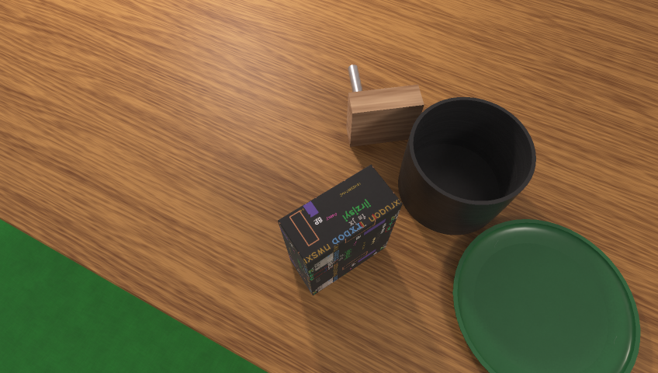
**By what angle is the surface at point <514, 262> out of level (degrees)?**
About 0°

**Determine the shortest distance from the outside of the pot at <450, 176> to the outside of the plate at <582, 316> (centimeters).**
About 0.6 cm

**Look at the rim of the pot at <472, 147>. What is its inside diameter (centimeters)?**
About 13.3 cm

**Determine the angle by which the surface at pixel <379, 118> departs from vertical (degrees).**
About 0°

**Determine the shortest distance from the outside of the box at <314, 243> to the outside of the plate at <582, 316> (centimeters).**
About 8.7 cm

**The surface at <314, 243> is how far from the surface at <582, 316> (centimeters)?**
About 34.0 cm

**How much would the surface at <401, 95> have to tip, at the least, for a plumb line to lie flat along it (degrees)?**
About 90°

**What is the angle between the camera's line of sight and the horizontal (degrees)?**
About 64°

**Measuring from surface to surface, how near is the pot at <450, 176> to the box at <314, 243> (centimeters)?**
About 5.2 cm

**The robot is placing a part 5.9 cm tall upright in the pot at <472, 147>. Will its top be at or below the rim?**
Yep

